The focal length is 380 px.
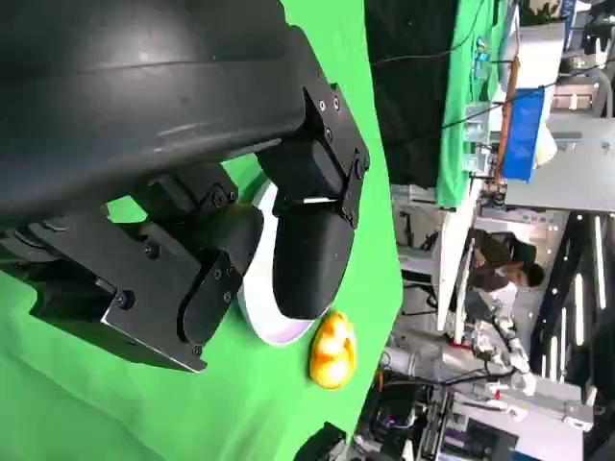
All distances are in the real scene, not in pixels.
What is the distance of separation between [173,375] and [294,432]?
11.07 inches

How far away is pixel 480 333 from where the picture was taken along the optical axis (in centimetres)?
272.6

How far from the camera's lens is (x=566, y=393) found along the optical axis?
2.708 m

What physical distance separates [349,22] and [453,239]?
998mm

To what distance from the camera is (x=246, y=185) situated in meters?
0.346

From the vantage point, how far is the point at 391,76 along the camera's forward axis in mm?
845

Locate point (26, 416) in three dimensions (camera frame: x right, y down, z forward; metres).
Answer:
(-0.155, 0.101, 0.203)

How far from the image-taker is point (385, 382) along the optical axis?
301.5 cm

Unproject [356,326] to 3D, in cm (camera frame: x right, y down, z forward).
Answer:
(8.1, 17.2, 69.0)

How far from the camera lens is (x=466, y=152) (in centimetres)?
101.2

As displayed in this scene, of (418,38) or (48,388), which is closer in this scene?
(48,388)

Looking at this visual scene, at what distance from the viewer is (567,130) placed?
4.667ft

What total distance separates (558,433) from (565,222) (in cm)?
279.3

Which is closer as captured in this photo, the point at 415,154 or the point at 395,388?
the point at 415,154

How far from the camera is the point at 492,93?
116.8 centimetres

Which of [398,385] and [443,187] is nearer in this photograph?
[443,187]

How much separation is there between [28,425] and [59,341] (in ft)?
0.155
